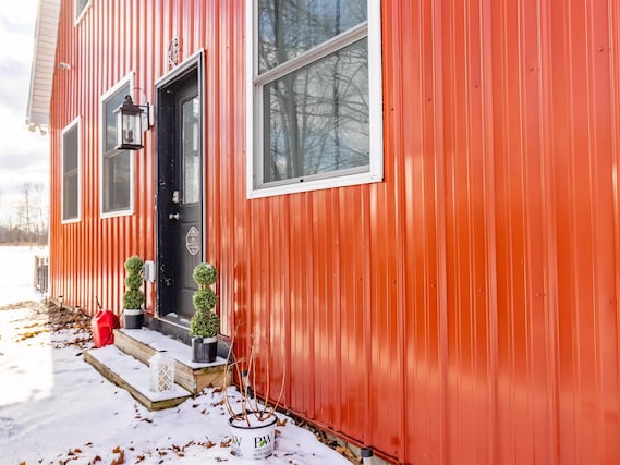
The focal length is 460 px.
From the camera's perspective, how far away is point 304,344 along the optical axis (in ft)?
8.39

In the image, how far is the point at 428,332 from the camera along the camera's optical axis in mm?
1854

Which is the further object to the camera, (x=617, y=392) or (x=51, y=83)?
(x=51, y=83)

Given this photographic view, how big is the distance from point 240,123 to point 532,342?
7.75 feet

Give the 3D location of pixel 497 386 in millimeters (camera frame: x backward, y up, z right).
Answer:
(-1595, -541, 661)

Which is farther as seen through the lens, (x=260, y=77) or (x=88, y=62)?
(x=88, y=62)

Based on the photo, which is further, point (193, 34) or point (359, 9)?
point (193, 34)

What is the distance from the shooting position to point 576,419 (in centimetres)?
137

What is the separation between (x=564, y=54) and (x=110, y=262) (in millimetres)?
5335

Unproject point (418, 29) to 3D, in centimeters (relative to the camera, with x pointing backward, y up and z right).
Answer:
(-192, 85, 46)

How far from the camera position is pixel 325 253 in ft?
7.91

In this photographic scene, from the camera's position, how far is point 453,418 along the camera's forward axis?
175 centimetres

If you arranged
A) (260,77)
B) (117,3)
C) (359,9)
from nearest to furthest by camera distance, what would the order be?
(359,9) < (260,77) < (117,3)

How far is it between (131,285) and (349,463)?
3167 mm

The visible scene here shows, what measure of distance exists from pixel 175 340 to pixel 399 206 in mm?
2700

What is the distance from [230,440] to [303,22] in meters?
2.39

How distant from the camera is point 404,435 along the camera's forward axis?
1.95m

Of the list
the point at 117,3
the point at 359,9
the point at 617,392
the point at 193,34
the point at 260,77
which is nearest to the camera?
the point at 617,392

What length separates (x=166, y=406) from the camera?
2.94 m

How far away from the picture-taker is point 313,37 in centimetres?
261

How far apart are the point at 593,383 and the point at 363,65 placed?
168 centimetres

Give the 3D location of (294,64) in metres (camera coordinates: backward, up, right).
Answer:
(-2.73, 1.00, -0.09)

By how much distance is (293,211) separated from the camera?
2639 millimetres
